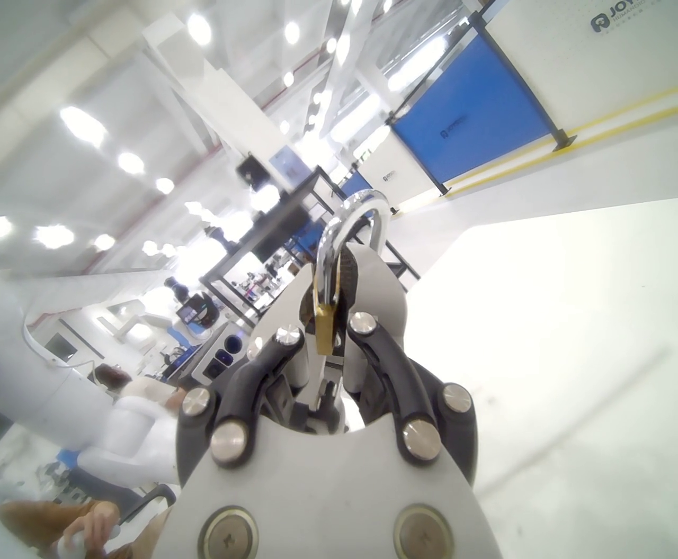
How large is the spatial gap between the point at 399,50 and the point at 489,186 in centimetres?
385.5

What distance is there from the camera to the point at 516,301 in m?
0.379

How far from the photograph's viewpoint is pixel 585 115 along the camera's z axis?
1622 millimetres

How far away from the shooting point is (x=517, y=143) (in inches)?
85.14

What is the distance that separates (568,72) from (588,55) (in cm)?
15.0

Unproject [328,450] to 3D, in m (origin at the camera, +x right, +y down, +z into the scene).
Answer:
(-0.001, 0.044, 0.061)

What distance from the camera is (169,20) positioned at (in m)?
1.897

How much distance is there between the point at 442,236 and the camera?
242.1cm

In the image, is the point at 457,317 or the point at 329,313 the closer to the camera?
the point at 329,313

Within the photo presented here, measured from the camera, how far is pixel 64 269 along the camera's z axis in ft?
12.677

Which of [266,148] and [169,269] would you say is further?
[169,269]

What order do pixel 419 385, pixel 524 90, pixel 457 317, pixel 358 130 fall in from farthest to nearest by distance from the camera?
1. pixel 358 130
2. pixel 524 90
3. pixel 457 317
4. pixel 419 385

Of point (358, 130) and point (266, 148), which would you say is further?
point (358, 130)

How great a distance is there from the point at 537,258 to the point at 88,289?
19.811 feet

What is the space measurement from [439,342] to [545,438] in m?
0.214

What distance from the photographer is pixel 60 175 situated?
2.712 m

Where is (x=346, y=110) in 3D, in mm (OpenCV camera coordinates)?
(245, -3095, 4875)

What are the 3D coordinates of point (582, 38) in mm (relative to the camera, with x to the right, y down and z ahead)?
(1492, -1378, 1309)

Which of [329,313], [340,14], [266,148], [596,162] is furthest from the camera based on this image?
[340,14]

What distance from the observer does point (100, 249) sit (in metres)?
4.173

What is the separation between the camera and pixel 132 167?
341.1 cm

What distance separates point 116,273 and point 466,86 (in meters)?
6.188

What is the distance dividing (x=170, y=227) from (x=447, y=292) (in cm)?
553.0
